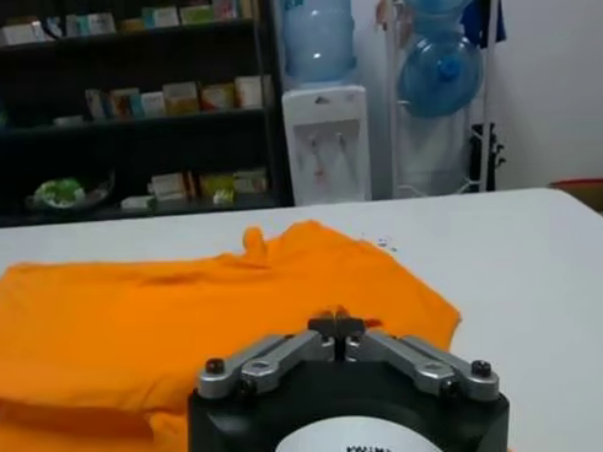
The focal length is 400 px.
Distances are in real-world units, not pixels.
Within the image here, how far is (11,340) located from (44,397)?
148mm

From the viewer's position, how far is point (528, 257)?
43.1cm

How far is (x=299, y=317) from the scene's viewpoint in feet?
1.250

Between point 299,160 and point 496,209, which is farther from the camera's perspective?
point 299,160

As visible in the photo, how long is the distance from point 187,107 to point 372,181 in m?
0.882

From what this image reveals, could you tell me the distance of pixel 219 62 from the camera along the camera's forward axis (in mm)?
1759

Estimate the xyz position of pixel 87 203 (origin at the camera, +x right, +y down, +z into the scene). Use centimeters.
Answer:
(-93.2, -9.9, 178.0)

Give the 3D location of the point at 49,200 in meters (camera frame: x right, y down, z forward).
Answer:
(-1.098, -0.110, 1.781)

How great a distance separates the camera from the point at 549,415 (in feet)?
0.836

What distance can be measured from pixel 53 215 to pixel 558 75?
229.1 centimetres

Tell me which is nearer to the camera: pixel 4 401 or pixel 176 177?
pixel 4 401

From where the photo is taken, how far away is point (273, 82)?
1705 mm

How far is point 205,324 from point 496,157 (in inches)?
63.85

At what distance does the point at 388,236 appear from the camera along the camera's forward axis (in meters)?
0.517

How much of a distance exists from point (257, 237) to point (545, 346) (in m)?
0.331

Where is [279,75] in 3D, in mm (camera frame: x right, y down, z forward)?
(-93, -637, 1708)

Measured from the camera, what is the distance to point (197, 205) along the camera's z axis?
1.758 meters

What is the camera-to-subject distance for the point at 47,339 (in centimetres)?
39.7

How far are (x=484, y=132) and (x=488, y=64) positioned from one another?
0.777 ft

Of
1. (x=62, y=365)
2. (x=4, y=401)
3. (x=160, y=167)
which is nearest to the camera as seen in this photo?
(x=4, y=401)

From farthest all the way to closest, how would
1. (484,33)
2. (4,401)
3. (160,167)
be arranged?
(160,167) → (484,33) → (4,401)

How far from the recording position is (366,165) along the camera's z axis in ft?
4.950

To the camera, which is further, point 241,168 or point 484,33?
point 241,168
